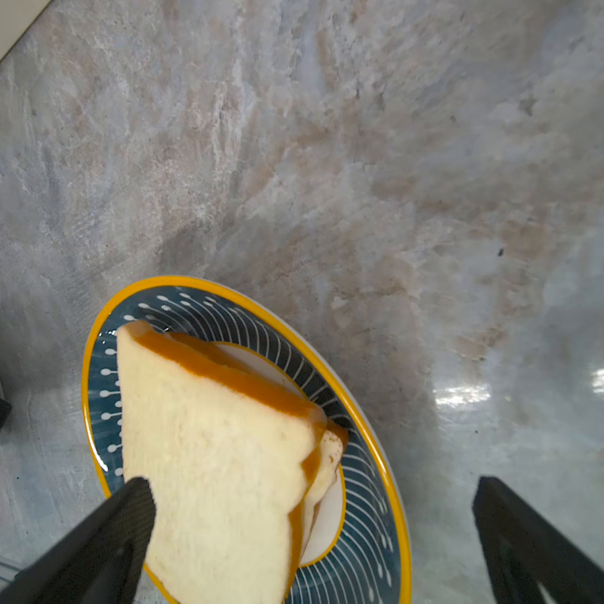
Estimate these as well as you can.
distance, fingertips to the plate at (356, 560) (cm): 10.6
